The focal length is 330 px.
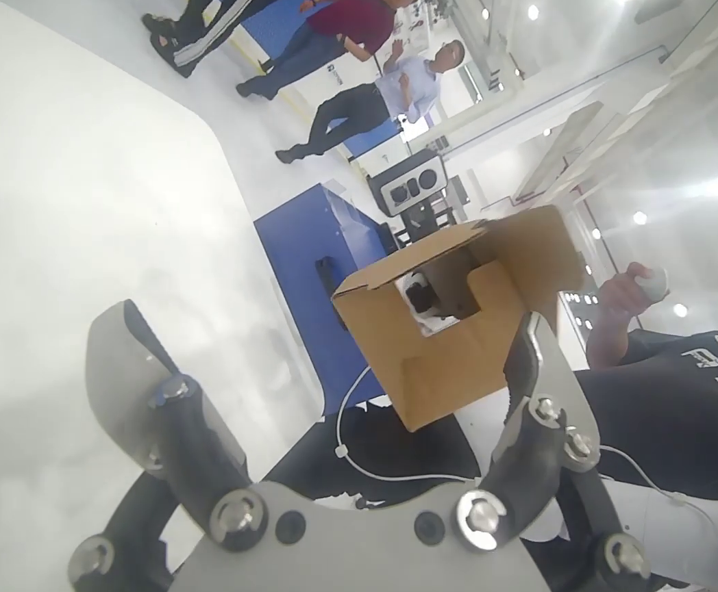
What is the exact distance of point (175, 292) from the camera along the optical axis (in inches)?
15.40

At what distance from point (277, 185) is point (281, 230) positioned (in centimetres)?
224.0

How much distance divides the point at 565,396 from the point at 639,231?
24.739 feet

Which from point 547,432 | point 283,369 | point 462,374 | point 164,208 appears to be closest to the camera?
point 547,432

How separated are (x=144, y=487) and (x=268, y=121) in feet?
11.44

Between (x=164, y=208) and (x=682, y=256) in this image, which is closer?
(x=164, y=208)

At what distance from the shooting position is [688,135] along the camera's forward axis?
13.802ft

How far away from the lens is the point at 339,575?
0.05 meters

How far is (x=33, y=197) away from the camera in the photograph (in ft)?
0.92

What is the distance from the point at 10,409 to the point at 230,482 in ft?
0.85

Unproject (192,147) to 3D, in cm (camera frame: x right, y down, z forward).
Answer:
(-27.9, -24.9, 54.7)

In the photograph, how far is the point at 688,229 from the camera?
15.440 feet

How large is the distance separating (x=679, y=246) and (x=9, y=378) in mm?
7248

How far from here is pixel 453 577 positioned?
0.05 metres

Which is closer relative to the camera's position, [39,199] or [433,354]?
[433,354]

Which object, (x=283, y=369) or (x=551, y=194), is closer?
(x=283, y=369)

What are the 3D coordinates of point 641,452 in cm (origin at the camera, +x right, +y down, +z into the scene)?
(43.5, 24.1, 46.8)

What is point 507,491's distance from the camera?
6.4 cm

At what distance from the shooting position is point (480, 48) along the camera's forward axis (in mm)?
5338

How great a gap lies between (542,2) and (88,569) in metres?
6.90

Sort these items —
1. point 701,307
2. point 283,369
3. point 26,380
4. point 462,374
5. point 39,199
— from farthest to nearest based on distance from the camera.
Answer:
point 701,307 → point 283,369 → point 39,199 → point 26,380 → point 462,374

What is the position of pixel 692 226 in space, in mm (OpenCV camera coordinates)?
(5108, -1065, 4642)

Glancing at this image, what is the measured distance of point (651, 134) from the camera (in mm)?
4753
